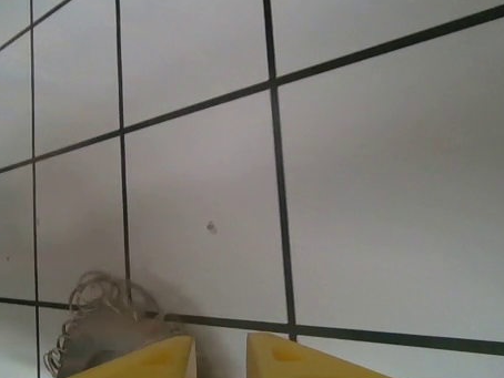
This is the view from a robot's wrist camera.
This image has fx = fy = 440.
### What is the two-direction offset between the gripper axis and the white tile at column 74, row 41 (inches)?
Left by 3.6 inches, up by 1.4 inches.

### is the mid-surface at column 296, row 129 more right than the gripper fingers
Yes.

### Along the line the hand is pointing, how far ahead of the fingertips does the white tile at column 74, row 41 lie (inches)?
9.0 inches.

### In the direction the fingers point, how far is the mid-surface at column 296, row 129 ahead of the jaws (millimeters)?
100 millimeters.

